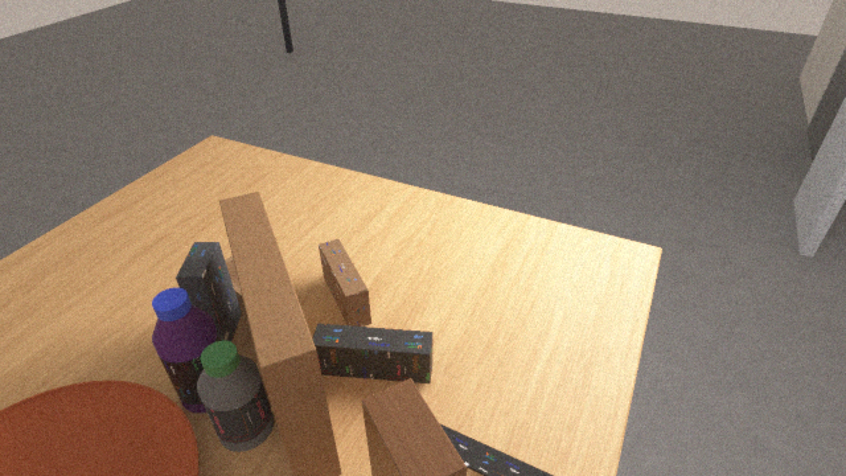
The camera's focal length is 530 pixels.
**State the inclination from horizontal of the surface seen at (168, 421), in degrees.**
Approximately 22 deg.

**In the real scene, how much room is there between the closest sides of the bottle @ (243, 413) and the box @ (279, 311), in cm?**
Approximately 0.6 cm.

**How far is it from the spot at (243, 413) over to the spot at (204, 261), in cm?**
Approximately 16.7 cm.

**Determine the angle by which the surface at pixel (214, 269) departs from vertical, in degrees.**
Approximately 1 deg.

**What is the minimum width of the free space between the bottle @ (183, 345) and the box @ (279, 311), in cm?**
Approximately 3.4 cm.

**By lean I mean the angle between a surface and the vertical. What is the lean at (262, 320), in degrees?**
Approximately 90 deg.

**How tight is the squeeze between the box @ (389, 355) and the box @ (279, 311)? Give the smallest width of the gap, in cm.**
Approximately 0.7 cm.

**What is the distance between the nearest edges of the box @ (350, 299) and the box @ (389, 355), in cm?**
Approximately 3.3 cm.

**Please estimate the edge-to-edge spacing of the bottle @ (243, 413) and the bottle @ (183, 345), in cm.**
Approximately 1.2 cm.

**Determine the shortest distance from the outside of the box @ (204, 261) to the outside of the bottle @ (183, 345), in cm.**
Approximately 2.6 cm.

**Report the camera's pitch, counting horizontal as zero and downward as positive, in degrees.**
Approximately 38 deg.

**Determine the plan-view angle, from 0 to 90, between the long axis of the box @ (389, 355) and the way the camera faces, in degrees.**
Approximately 83 deg.

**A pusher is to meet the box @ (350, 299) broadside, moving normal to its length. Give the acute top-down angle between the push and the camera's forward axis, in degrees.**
Approximately 65 deg.

